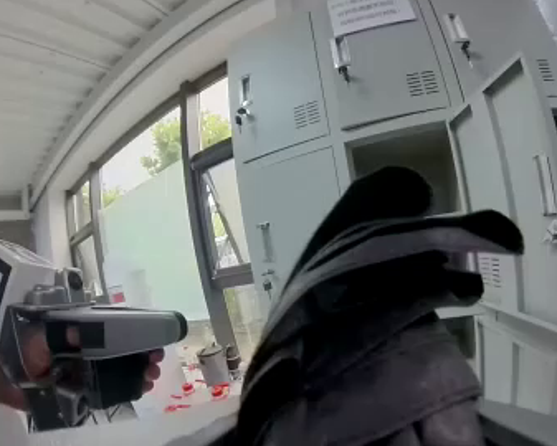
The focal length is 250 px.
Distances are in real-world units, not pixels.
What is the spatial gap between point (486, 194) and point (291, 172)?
0.46m

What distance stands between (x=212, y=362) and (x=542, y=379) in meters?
1.65

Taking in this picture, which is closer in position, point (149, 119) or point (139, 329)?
point (139, 329)

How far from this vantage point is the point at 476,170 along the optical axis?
403 mm

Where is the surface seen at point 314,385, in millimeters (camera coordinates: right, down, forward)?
(9, 51, 68)

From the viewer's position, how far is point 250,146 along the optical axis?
737 mm

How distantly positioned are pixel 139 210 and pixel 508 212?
2.67 metres

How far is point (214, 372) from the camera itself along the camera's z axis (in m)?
1.46

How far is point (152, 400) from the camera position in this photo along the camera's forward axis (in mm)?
1262

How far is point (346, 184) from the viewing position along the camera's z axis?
1.940 ft

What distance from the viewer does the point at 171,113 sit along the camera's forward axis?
2.19m

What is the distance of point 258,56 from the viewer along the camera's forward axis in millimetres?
747

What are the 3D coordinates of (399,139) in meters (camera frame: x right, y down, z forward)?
(0.292, -0.223, 0.582)

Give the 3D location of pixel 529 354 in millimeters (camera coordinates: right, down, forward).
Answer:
(399, 204, 234)

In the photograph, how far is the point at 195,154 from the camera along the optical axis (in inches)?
74.13

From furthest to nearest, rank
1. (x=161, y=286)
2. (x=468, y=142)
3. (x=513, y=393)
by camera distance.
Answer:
(x=161, y=286) → (x=468, y=142) → (x=513, y=393)

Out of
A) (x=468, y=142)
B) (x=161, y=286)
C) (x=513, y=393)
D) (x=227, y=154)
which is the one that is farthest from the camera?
(x=161, y=286)

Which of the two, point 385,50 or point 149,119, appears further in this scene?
point 149,119

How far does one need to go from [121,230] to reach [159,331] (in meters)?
2.83

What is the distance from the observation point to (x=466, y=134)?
0.42 metres

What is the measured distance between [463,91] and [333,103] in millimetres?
318

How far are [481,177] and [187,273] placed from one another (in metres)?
2.04

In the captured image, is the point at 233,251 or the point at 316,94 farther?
the point at 233,251
